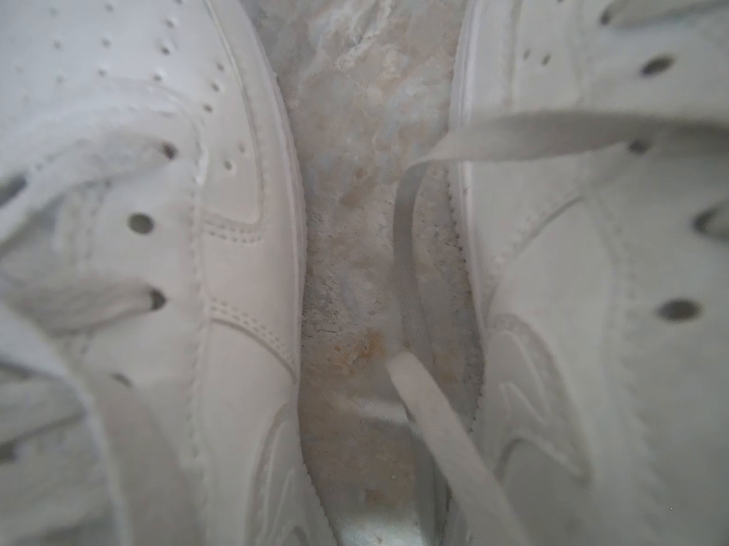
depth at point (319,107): 13.5 cm
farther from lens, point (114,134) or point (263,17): point (263,17)
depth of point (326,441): 13.3 cm
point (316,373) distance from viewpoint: 13.4 cm
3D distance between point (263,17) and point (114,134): 10.4 cm
